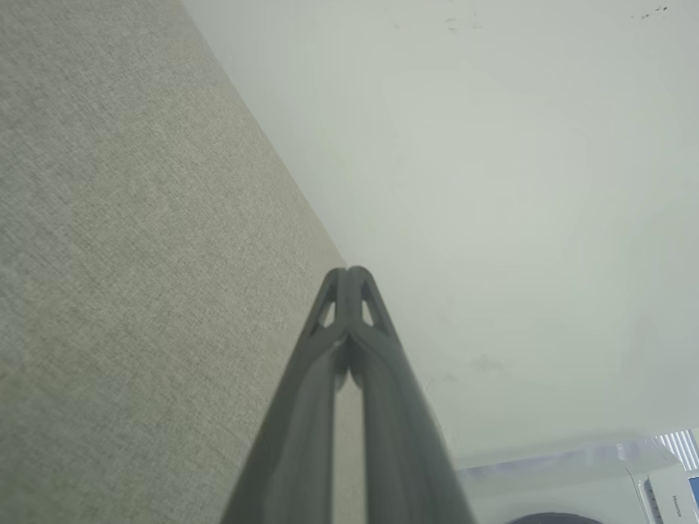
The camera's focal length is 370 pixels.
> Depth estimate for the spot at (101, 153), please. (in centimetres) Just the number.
19.4
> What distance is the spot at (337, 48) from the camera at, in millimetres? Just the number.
516
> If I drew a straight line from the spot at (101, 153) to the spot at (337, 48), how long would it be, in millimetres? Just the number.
423
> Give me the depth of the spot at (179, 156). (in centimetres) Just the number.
24.9
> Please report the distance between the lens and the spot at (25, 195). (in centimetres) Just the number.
15.4
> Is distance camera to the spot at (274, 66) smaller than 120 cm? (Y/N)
Y
